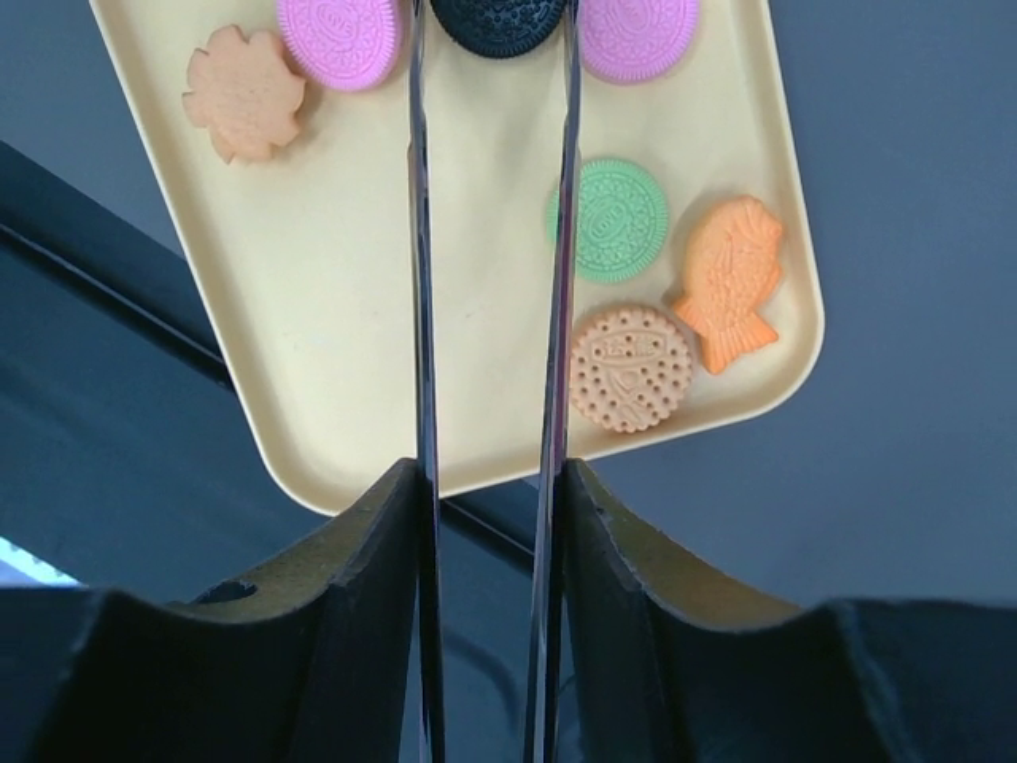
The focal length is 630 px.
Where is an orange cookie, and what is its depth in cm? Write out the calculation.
Location: (630, 380)
Edge pixels: (631, 307), (631, 431)
Span in pixels = 431 − 307 = 124 px
Real span ≈ 4.7 cm
Distance = focal length × real span ÷ span in pixels = 630 × 4.7 ÷ 124 = 23.9 cm
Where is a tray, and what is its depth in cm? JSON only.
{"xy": [294, 239], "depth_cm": 23.9}
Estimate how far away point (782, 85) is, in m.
0.211
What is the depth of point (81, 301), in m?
0.251
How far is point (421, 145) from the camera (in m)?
0.227
